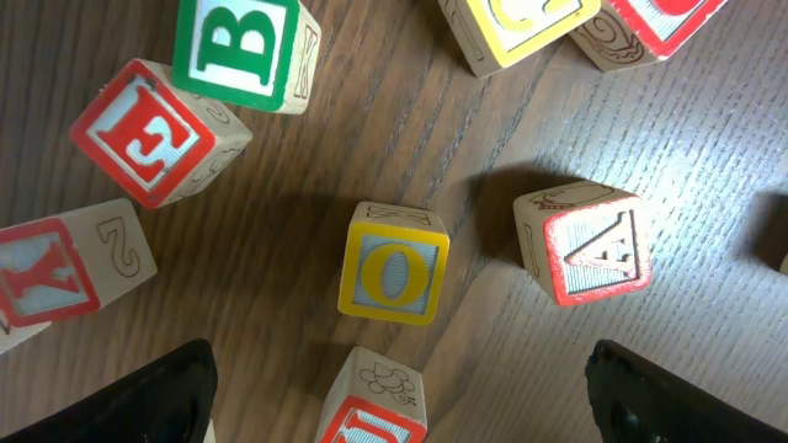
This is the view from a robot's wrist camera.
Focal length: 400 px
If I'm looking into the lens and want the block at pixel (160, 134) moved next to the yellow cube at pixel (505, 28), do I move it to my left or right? Left.
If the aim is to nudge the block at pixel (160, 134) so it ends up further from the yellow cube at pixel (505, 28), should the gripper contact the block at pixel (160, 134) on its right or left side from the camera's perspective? Right.
